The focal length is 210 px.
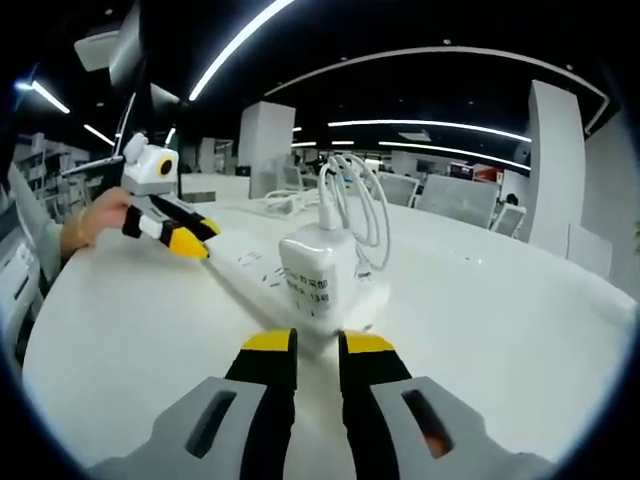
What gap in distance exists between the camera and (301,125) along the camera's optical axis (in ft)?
17.085

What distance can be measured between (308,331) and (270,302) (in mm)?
39

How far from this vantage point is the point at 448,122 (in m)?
3.326

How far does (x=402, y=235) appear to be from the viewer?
1.447ft

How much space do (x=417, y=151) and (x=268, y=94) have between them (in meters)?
3.804

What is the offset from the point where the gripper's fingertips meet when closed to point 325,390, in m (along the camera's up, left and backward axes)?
(-0.032, 0.007, 0.028)

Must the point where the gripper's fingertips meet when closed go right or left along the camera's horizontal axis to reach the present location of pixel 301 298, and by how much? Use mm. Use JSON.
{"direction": "left", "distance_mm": 22}

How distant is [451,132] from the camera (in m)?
3.743

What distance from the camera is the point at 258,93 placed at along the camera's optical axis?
12.212 feet

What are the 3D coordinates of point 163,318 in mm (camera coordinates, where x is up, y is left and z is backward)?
(-65, 128, -131)

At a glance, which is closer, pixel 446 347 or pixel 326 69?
pixel 446 347

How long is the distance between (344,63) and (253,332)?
352.1cm

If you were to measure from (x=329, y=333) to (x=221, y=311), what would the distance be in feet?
0.306

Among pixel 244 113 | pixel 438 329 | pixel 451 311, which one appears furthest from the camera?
pixel 244 113

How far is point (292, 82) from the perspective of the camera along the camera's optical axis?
10.533ft

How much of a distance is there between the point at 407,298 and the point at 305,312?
122mm

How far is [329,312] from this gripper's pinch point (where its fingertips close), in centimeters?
1.1

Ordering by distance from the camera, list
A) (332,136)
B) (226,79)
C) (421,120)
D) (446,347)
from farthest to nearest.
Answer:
(332,136) > (421,120) > (226,79) > (446,347)

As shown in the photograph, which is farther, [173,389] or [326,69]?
[326,69]

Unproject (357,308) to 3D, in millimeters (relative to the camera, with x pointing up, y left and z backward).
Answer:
(-50, -28, -146)

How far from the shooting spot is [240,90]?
351.8 cm

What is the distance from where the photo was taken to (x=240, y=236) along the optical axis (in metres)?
0.256

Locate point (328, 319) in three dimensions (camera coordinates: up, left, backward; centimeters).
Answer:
(-5.0, -0.6, -12.7)

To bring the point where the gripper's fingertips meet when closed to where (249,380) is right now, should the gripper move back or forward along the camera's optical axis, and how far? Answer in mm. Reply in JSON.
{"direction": "back", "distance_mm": 67}

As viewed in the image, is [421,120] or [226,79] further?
[421,120]

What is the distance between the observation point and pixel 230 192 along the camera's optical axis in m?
2.025

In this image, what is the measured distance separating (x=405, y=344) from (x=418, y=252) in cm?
23.6
